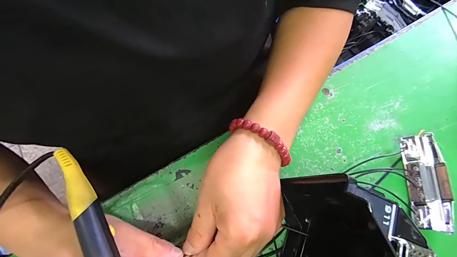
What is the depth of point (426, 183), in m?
0.246
